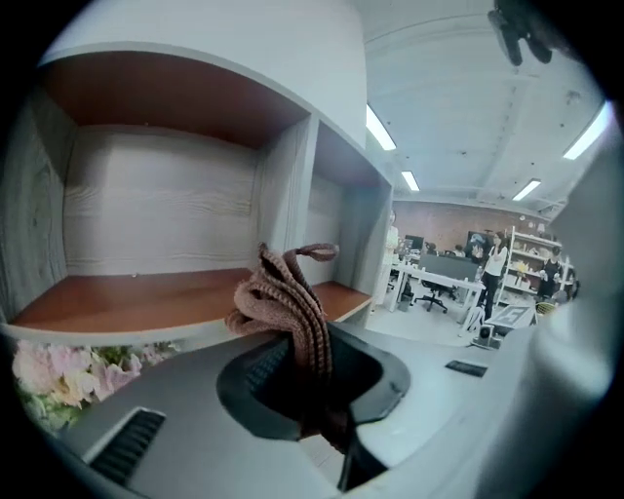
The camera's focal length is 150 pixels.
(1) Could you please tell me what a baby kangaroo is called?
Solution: A joey
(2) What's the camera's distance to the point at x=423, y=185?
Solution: 362.2 cm.
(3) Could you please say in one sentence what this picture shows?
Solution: A folded brown cloth is held up by a gripper in front of wooden shelving, with an office-like room and several people in the background.
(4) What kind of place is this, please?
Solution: It looks like a bright, open office or workspace.
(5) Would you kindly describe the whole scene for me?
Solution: A wide-angle view shows a folded, brownish cloth at the gripper, in front of an empty shelf unit with reddish-brown shelf surfaces. Pink and pale flowers are visible at the lower left. On the right, a bright room holds desks, a chair, stocked shelves and several people.
